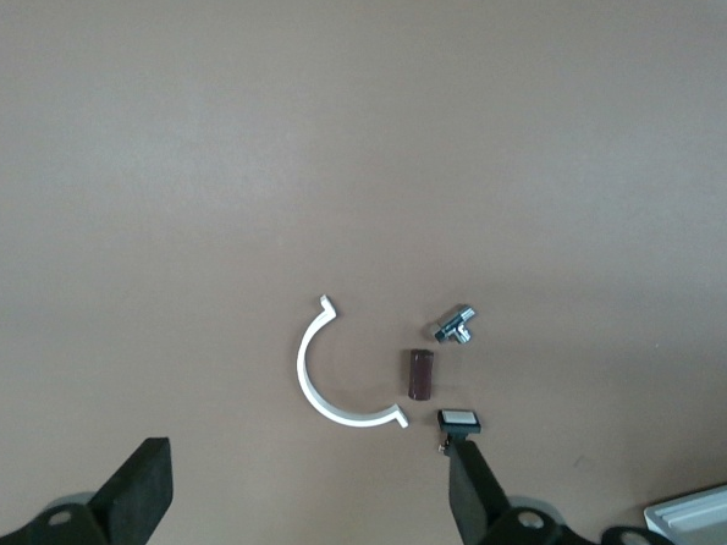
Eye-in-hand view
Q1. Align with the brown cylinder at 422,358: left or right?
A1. right

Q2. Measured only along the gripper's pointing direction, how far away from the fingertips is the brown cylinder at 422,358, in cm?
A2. 42.9

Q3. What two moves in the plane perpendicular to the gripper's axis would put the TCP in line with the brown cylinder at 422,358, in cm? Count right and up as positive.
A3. 11.3, -6.5

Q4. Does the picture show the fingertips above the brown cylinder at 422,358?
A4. no

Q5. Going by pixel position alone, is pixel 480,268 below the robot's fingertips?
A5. no

